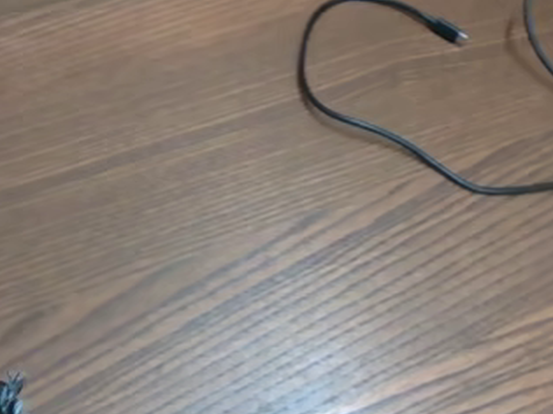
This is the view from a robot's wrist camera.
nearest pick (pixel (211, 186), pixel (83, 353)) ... pixel (83, 353)
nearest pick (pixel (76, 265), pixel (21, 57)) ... pixel (76, 265)
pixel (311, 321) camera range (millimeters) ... 351
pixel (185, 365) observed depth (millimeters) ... 336
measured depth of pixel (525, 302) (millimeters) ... 362
